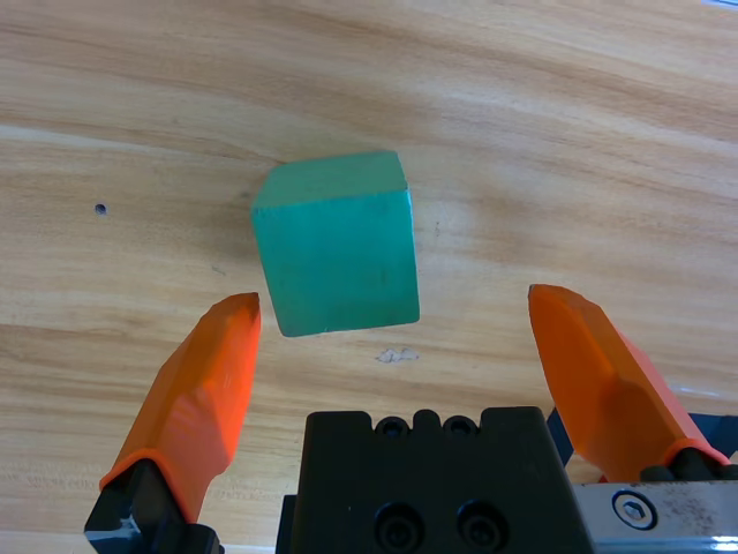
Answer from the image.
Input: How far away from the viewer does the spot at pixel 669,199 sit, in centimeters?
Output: Depth: 15.7 centimeters.
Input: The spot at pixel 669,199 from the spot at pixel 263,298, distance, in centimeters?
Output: The distance is about 15.0 centimeters.
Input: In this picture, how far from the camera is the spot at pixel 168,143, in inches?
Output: Around 5.6 inches.
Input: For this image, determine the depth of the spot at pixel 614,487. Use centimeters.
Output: 7.1 centimeters.
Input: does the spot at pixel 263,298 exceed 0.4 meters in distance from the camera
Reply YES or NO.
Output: NO
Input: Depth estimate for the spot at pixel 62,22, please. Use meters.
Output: I'd estimate 0.126 meters.
